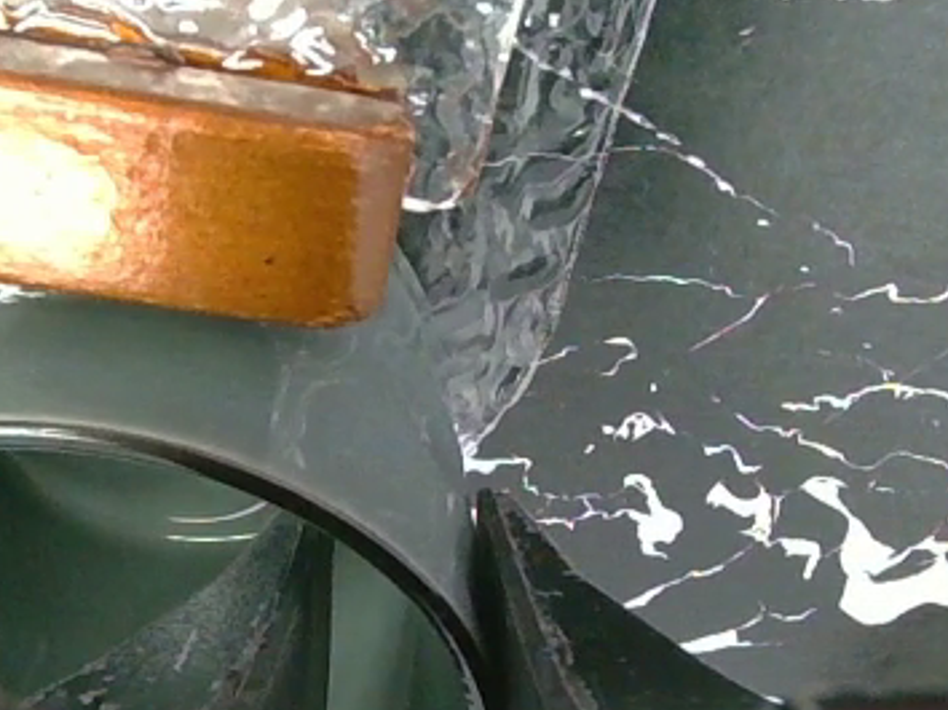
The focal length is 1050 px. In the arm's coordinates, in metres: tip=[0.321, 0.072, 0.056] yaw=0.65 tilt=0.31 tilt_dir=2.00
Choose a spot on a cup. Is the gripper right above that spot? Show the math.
Cup: at (103, 405)
Where the gripper would land: (390, 343)
Error right in the picture ≈ -0.028 m
Error up in the picture ≈ 0.044 m (as if seen from straight overhead; perspective puts the point's pixel below the landing spot)
Picture right, in the arm's axes = (cos(yaw), sin(yaw)) = (cos(0.65), sin(0.65)) = (0.796, 0.605)
Picture up, in the arm's axes = (-sin(yaw), cos(yaw)) = (-0.605, 0.796)
Move = error right · picture right + error up · picture up = -0.028 · (0.796, 0.605) + 0.044 · (-0.605, 0.796) = (-0.049, 0.018) m
Target = tip + move = (0.321, 0.072) + (-0.049, 0.018) = (0.272, 0.090) m
Distance to move = √((-0.049)² + 0.018²) = 0.052 m
Lined up (within 0.02 m)? 0.052 ≥ 0.02, so no
